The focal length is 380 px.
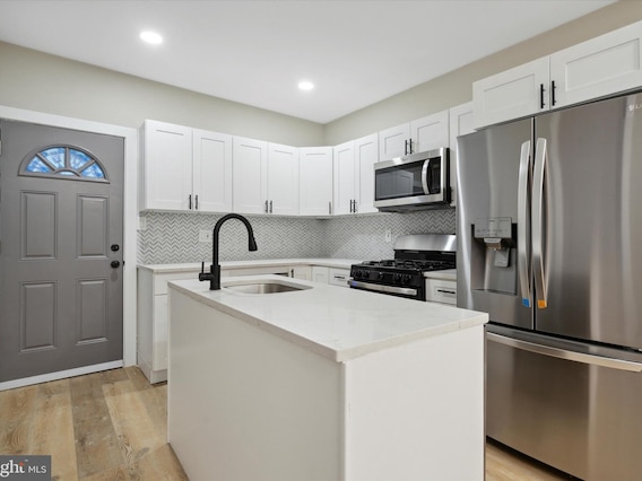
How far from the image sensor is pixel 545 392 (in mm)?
1837

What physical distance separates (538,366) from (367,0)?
230cm

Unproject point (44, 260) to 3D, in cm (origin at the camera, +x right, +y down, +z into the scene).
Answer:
(-218, 16, 310)

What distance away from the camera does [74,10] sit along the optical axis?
8.21 feet

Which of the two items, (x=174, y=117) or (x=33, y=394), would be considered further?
(x=174, y=117)

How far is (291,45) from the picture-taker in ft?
9.47

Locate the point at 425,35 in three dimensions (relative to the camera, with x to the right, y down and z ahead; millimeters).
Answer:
(759, -1485, 2736)

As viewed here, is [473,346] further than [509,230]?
No

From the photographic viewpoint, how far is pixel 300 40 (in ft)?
9.21

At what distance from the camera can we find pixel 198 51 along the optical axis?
117 inches

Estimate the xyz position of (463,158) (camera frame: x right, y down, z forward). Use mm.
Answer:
(833, -476, 2188)

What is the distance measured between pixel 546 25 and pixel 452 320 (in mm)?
2564

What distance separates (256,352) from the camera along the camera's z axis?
1.20m

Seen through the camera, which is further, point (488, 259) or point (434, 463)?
point (488, 259)

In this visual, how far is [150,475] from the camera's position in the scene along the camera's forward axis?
1.89m

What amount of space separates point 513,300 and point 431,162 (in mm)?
1368

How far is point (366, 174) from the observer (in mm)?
3707

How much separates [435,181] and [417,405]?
222 cm

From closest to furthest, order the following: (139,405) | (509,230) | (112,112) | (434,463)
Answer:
(434,463)
(509,230)
(139,405)
(112,112)

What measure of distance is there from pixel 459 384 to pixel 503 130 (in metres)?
1.47

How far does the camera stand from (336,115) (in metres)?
4.49

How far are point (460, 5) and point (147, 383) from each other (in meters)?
3.52

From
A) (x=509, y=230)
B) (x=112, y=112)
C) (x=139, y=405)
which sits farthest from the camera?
(x=112, y=112)
